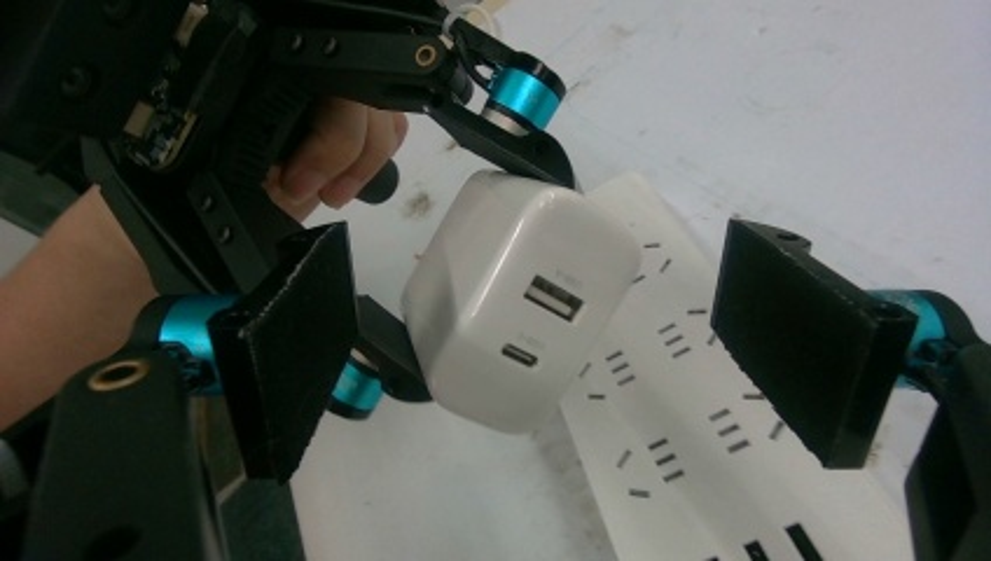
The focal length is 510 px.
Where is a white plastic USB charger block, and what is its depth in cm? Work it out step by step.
Location: (527, 265)
Edge pixels: (444, 407), (572, 192)
Apparent size = sqrt((572 - 444)^2 + (407 - 192)^2) = 250 px
True size: about 4.8 cm
Depth = focal length * true size / apparent size = 510 * 4.8 / 250 = 9.8 cm
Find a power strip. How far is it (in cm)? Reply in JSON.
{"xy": [714, 489], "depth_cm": 17.6}
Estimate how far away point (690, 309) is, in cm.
21.5
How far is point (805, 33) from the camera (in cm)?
30.4
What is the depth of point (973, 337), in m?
0.076
